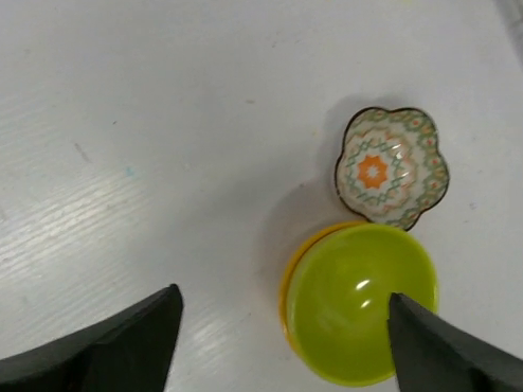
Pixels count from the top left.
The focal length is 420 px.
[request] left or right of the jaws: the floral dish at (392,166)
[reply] right
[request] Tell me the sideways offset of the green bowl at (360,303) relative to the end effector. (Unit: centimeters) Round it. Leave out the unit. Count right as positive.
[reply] 5
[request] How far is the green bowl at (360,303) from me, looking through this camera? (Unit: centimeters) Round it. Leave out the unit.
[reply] 33
